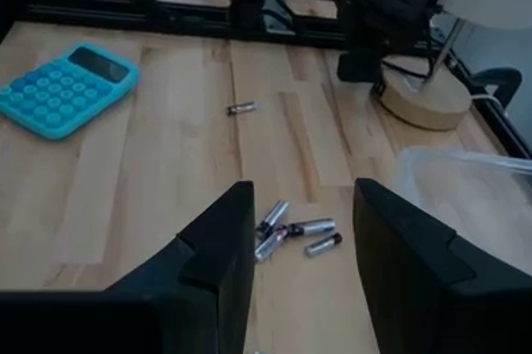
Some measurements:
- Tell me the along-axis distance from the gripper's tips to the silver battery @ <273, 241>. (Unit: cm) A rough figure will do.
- 27 cm
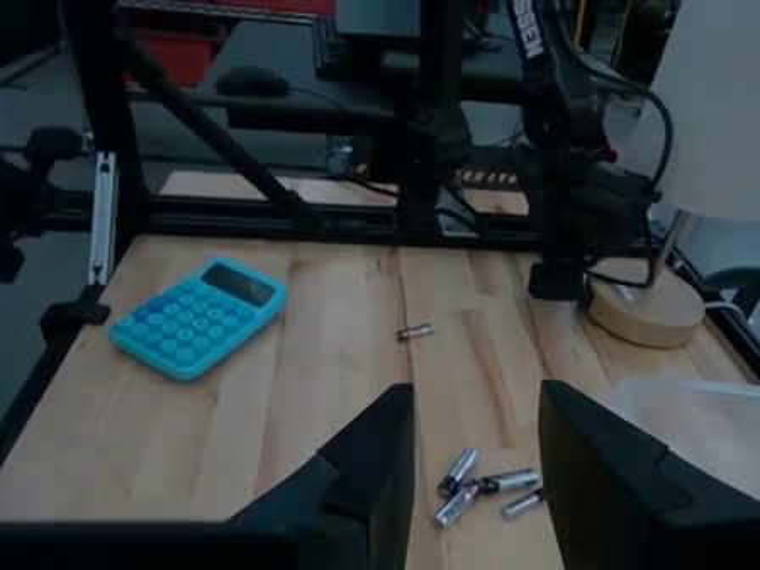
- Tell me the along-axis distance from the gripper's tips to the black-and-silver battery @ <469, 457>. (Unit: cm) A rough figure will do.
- 30 cm
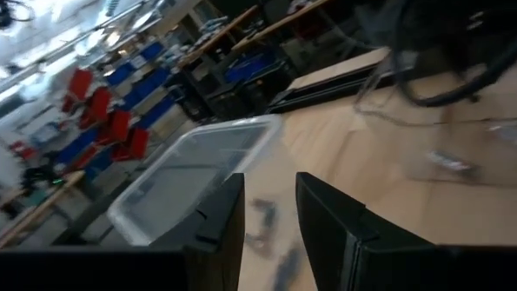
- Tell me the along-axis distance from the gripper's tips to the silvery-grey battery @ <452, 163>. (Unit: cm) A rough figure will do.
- 17 cm
